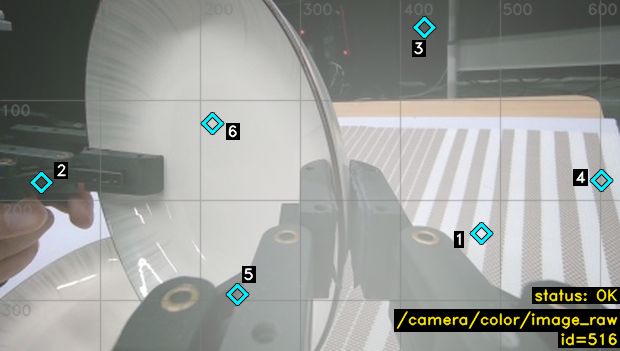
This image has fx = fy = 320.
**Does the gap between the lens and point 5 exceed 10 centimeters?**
No

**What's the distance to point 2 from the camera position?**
Approximately 15.6 centimeters

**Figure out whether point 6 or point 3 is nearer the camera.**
Point 6

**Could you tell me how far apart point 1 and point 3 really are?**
Approximately 155.8 centimeters

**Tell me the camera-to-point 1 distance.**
Approximately 23.9 centimeters

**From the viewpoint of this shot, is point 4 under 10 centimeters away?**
No

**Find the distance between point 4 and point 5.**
Approximately 31.0 centimeters

